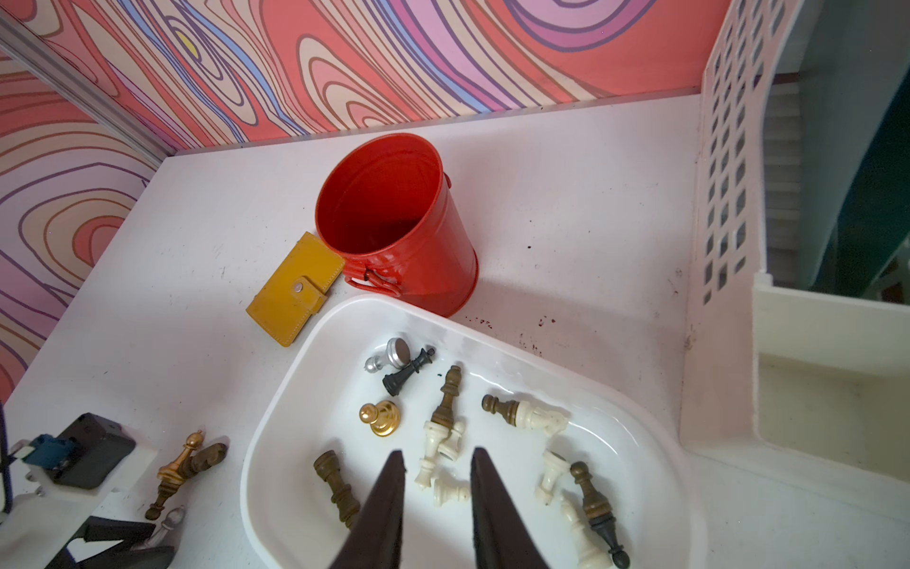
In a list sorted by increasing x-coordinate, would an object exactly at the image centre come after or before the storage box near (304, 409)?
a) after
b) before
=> a
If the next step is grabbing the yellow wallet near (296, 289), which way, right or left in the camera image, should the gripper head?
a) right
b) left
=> b
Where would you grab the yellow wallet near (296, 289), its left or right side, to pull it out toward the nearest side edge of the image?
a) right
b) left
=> b
